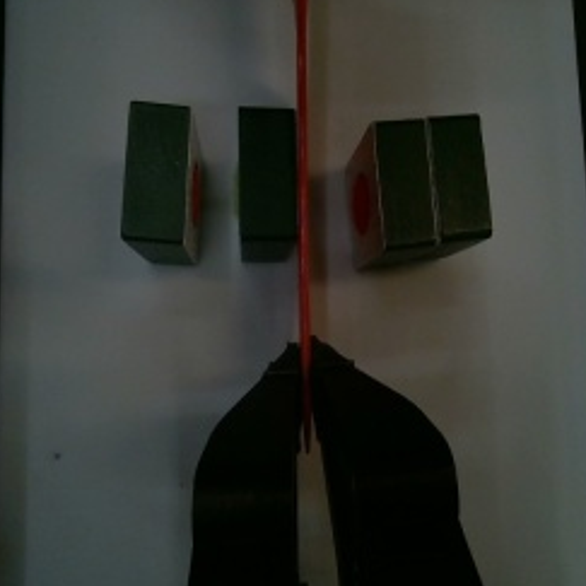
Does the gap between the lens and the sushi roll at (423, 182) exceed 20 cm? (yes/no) No
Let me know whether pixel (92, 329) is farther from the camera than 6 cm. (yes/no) Yes
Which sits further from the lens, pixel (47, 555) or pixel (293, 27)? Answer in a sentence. Pixel (293, 27) is further away.
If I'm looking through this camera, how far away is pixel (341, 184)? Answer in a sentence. That's 16.8 cm.
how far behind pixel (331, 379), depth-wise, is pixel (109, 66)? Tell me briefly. Around 6.2 cm, I think.
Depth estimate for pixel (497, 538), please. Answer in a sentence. I'd say 15.6 cm.
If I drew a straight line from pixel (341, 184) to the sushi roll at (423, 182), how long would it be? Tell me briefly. About 4.7 cm apart.
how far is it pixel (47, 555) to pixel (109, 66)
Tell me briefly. Best guess: 15.5 cm.
